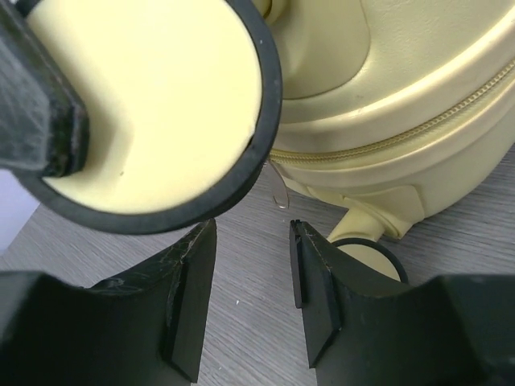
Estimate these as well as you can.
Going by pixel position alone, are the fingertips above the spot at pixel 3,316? Yes.
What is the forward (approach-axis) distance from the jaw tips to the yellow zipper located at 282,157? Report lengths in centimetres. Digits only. 2.5
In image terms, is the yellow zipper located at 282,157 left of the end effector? No.
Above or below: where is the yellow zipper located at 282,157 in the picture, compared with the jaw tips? Above.
